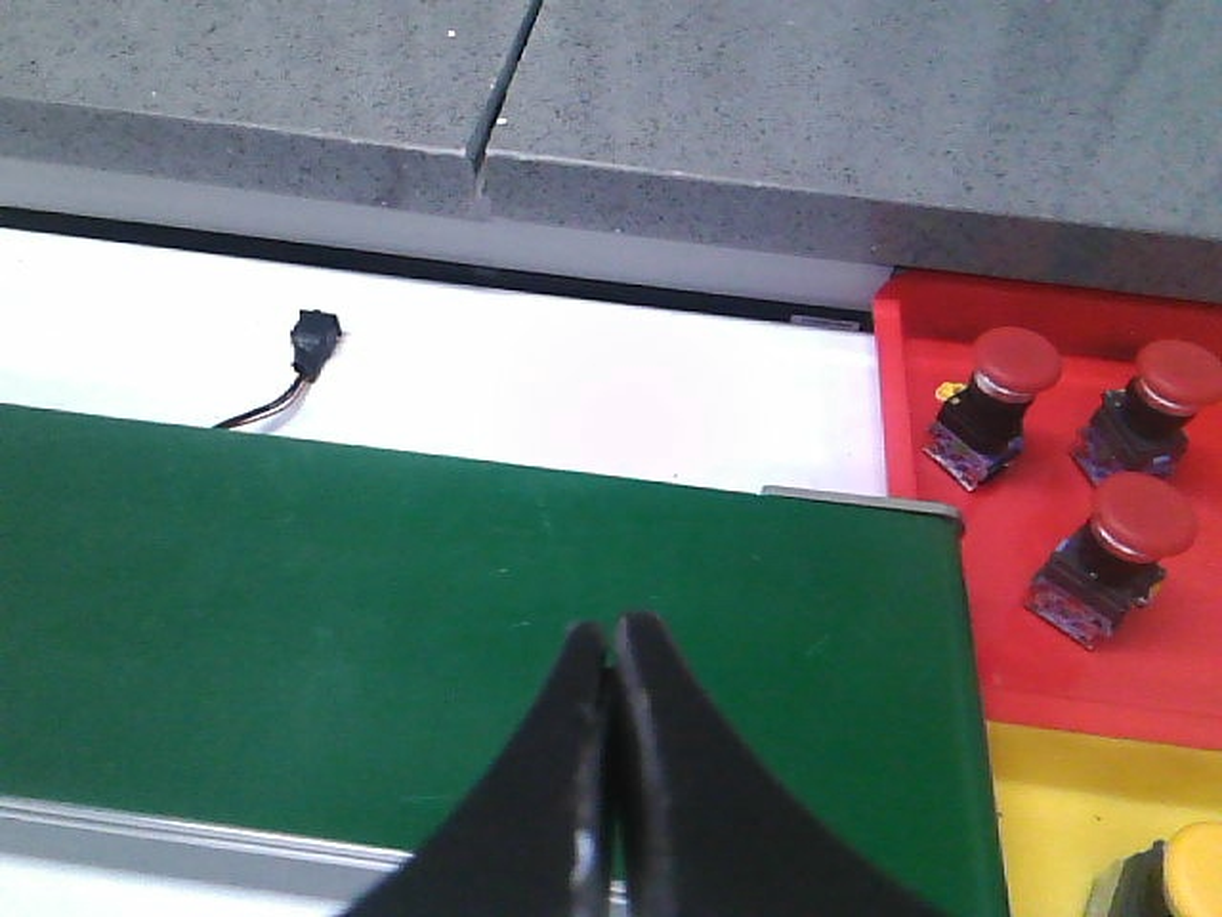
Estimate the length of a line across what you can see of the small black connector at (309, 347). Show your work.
True size: about 3.7 cm
Edges: (298, 374), (325, 313)
Apparent size = sqrt((325 - 298)^2 + (374 - 313)^2) = 67 px
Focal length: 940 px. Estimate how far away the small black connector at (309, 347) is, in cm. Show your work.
Distance from the camera = focal length * true size / apparent size = 940 * 3.7 / 67 = 51.9 cm
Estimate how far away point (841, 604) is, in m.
0.341
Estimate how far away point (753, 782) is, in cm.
7.7
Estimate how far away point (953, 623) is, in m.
0.339
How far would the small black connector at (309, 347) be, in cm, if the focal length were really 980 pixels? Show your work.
Distance from the camera = focal length * true size / apparent size = 980 * 3.7 / 67 = 54.1 cm
